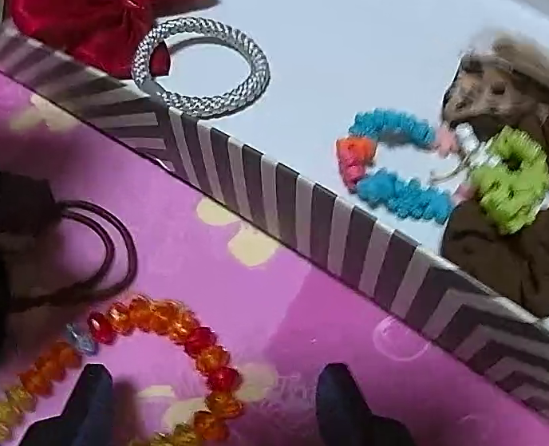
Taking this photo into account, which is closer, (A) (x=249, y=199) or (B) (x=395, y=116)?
(A) (x=249, y=199)

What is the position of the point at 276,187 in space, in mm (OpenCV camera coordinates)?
(1, -9, 129)

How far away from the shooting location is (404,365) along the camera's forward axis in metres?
0.13

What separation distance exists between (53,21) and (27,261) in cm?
10.6

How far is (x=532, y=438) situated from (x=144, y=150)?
0.513 feet

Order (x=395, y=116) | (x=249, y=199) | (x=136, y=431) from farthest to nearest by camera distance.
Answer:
1. (x=395, y=116)
2. (x=249, y=199)
3. (x=136, y=431)

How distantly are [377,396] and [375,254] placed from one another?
3.9 cm

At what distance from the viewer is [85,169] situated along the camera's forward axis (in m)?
0.17

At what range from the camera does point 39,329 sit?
0.14 m

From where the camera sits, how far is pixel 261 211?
0.474ft

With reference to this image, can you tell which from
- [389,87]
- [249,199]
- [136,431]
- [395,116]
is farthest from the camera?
[389,87]

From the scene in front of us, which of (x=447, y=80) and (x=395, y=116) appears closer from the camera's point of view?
(x=395, y=116)

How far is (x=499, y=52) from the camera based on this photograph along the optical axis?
17.6 centimetres

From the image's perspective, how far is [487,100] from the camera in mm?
180

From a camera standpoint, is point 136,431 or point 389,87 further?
point 389,87

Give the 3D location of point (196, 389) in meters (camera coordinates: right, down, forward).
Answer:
(-0.020, 0.045, 0.127)

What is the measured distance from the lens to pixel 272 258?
15.1cm

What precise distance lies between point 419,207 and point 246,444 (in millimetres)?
89

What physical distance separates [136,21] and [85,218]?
0.343 feet

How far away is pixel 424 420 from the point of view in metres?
0.12

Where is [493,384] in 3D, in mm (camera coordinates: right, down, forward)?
(64, 45, 126)

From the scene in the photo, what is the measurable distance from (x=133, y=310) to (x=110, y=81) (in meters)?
0.07

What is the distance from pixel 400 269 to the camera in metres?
0.12
